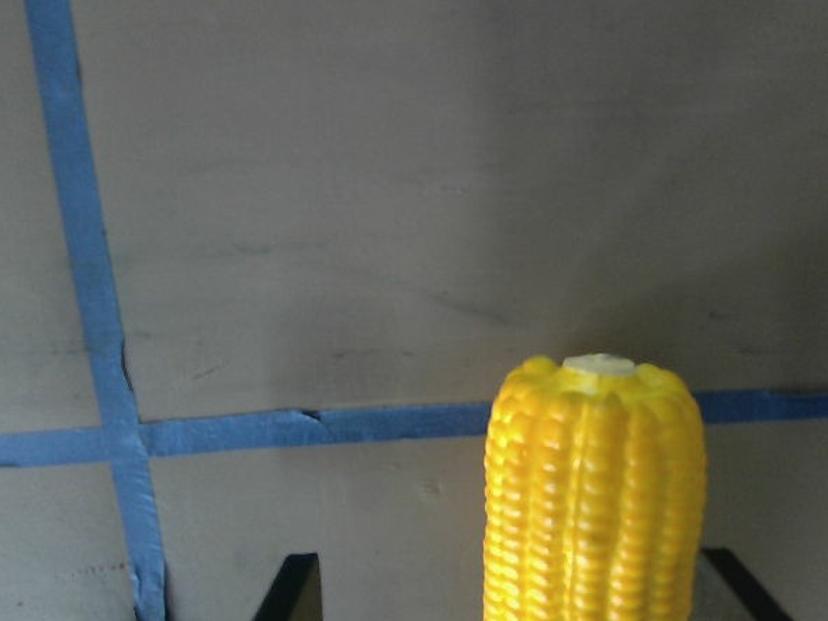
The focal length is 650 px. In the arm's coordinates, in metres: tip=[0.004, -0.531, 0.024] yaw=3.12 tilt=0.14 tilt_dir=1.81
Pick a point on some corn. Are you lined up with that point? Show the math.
Corn: at (596, 436)
Going straight down, the gripper lands at: (502, 569)
Gap right in the picture: about 0.017 m
Gap up in the picture: about 0.042 m
Picture right, in the arm's axes = (cos(yaw), sin(yaw)) = (cos(3.12), sin(3.12)) = (-1.000, 0.022)
Picture up, in the arm's axes = (-sin(yaw), cos(yaw)) = (-0.022, -1.000)
Move = gap right * picture right + gap up * picture up = 0.017 * (-1.000, 0.022) + 0.042 * (-0.022, -1.000) = (-0.018, -0.042) m
Target = tip + move = (0.004, -0.531) + (-0.018, -0.042) = (-0.014, -0.573) m
Distance to move = sqrt((-0.018)^2 + (-0.042)^2) = 0.046 m
Lined up (within 0.02 m)? 0.046 >= 0.02, so no
